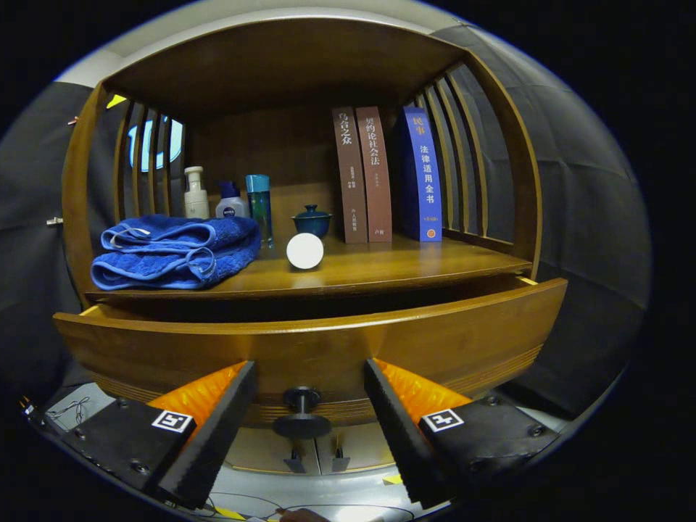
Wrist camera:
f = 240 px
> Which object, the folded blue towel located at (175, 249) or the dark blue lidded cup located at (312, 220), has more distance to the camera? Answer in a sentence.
Comparing the folded blue towel located at (175, 249) with the dark blue lidded cup located at (312, 220), the object at greater depth is the dark blue lidded cup.
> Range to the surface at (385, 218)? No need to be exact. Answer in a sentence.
The depth at the surface at (385, 218) is 368 millimetres.
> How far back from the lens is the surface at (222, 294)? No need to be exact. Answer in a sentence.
In camera coordinates, the surface at (222, 294) has a depth of 172 millimetres.
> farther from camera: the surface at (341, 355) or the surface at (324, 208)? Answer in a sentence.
Of the surface at (341, 355) and the surface at (324, 208), the one with the larger depth is the surface at (324, 208).
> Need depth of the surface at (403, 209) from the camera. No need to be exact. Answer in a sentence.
The surface at (403, 209) is at a depth of 429 millimetres.
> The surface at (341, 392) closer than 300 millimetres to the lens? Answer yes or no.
Yes.
